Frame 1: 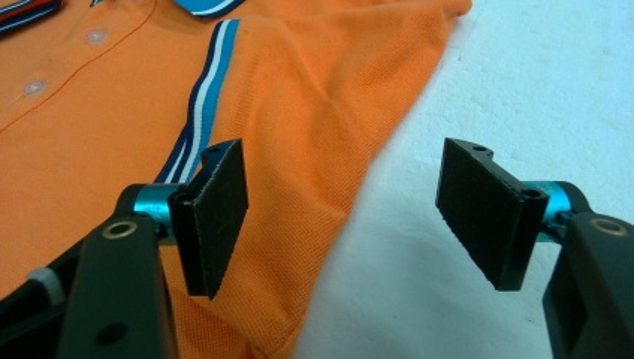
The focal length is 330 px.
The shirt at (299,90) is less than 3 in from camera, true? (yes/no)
no
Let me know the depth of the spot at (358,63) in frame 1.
about 5.9 in
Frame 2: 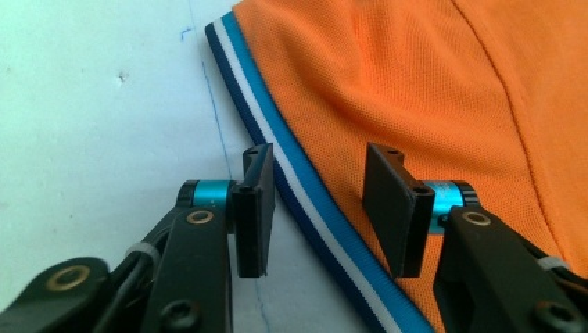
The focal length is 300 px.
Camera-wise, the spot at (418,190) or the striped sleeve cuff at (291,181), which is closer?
the spot at (418,190)
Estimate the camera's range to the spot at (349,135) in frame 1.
about 5.2 in
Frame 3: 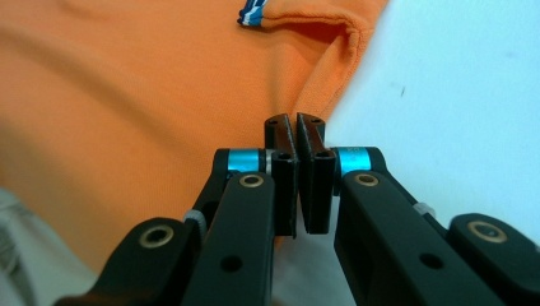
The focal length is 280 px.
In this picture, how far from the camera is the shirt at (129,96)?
about 6.1 in
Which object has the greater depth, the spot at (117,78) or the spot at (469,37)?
the spot at (117,78)
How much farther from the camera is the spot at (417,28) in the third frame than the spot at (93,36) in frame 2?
0.8 in
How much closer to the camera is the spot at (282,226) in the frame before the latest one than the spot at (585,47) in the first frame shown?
1.7 in
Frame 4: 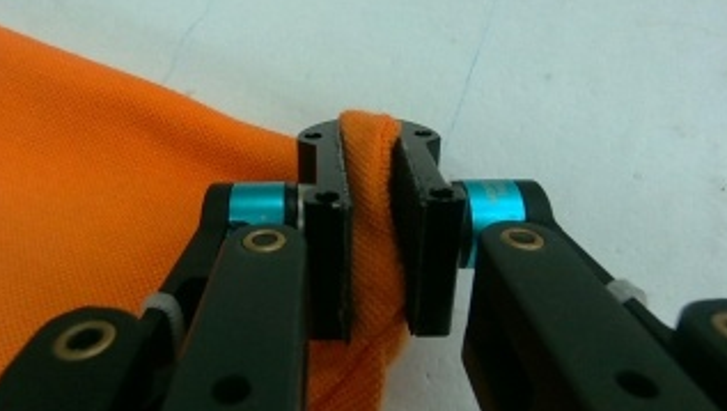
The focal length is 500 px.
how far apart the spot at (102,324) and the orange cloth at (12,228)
about 2.3 in
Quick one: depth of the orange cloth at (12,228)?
about 3.9 in
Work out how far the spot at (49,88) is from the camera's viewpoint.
about 4.3 in
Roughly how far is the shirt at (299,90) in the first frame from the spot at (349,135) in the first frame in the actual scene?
about 1.4 in
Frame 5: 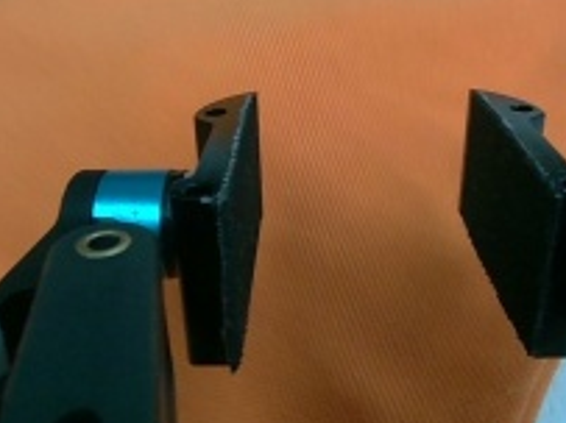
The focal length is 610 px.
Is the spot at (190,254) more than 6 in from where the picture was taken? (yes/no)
no
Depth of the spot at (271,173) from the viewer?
about 6.2 in
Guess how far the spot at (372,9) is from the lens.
about 7.1 in
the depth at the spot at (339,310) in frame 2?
about 3.9 in
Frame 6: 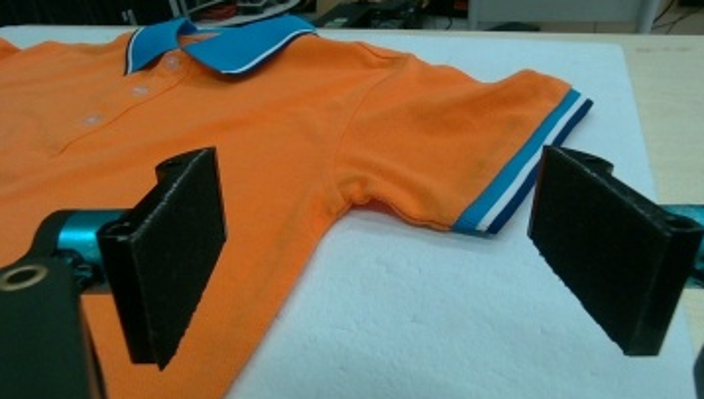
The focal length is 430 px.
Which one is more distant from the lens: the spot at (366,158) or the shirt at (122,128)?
the shirt at (122,128)
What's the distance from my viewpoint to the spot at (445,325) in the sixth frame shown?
about 6.0 in
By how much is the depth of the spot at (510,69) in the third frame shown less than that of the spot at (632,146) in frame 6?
4.2 in
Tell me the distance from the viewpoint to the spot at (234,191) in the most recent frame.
about 8.8 in
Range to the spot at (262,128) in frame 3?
about 5.1 in
